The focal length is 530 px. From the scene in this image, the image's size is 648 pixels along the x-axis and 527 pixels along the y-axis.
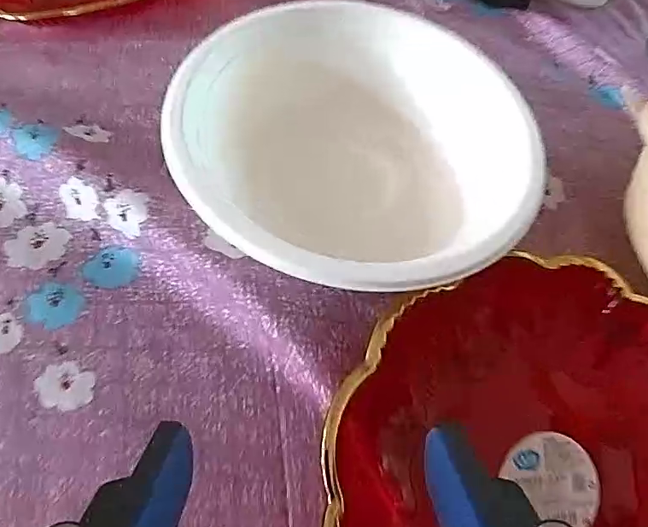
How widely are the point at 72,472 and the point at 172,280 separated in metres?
0.074

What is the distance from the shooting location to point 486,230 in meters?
0.160

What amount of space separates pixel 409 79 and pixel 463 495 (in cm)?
17.3

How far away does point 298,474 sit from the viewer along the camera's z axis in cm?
15.6

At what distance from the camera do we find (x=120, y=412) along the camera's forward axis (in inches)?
6.17

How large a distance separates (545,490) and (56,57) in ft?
0.950

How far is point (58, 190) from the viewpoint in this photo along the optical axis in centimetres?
18.6

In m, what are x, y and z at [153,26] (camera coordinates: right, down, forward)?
(-0.088, -0.125, 0.244)

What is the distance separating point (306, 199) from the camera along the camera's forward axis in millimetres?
202

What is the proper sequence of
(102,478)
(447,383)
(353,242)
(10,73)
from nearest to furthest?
(102,478), (447,383), (353,242), (10,73)

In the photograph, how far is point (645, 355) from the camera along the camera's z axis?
0.580 ft

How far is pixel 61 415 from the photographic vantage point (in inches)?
6.01

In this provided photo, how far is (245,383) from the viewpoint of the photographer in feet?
0.547

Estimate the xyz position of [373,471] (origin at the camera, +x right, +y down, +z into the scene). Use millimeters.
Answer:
(14, 59, 141)

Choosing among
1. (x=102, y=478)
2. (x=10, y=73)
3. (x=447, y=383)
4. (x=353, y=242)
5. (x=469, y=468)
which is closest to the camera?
(x=469, y=468)

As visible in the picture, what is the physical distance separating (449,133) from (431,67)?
0.095ft

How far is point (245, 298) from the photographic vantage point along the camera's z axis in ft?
0.539

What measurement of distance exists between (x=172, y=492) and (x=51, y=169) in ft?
0.466

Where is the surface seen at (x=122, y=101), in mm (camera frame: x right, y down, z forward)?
(-90, -74, 216)

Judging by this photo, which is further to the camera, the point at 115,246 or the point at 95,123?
the point at 95,123

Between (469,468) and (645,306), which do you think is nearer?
(469,468)

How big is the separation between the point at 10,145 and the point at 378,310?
164 millimetres
